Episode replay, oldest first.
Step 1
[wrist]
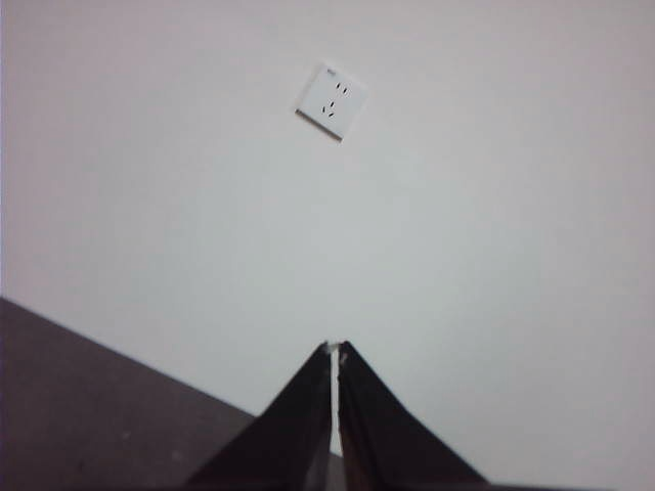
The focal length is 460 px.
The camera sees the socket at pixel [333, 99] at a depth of 0.726m.
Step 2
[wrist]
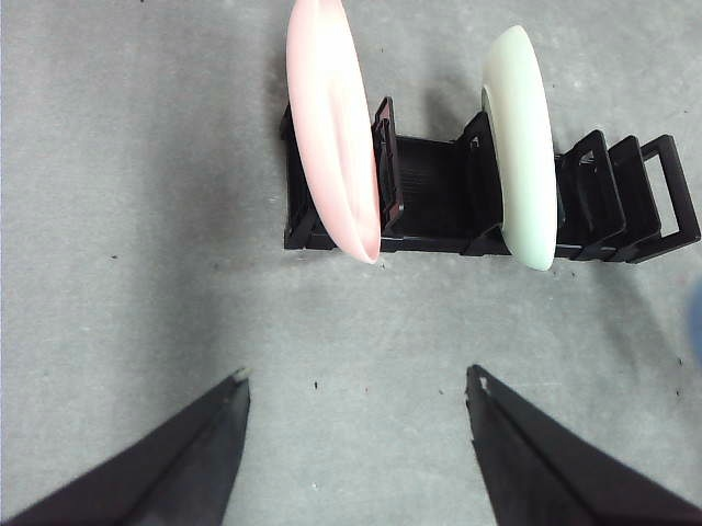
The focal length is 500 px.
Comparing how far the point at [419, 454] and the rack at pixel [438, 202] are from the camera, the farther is the rack at pixel [438, 202].
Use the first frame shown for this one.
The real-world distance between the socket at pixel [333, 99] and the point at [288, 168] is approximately 0.128m.
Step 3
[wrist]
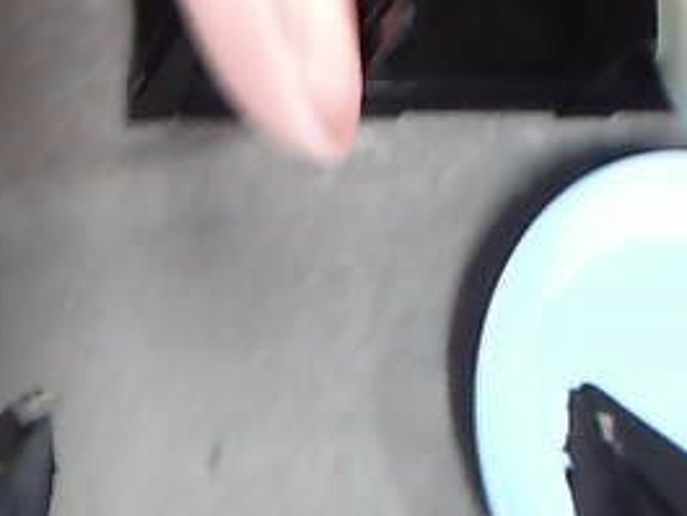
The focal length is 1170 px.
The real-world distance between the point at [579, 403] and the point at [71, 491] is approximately 0.274m.
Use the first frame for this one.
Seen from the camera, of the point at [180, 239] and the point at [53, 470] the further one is the point at [180, 239].
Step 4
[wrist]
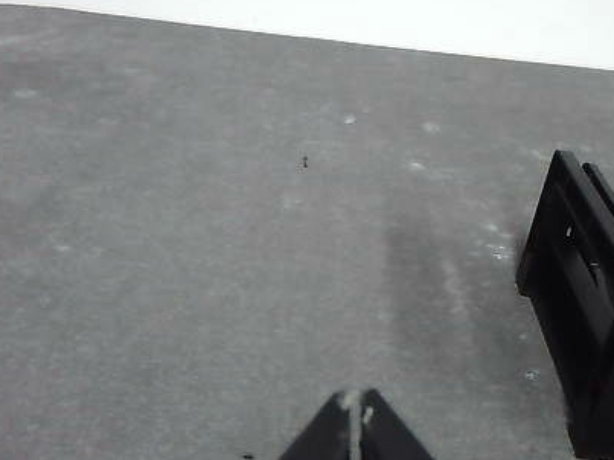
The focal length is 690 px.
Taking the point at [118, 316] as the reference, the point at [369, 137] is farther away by 0.189m.
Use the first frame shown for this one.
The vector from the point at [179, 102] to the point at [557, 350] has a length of 0.769m.
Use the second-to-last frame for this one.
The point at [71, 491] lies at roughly 0.370m from the camera.
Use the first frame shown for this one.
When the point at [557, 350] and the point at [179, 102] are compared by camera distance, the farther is the point at [557, 350].
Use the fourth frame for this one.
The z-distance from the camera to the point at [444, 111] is 0.559m.
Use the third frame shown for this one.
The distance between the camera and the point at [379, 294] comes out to 0.420m.
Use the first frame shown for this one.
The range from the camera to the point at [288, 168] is 0.740m.
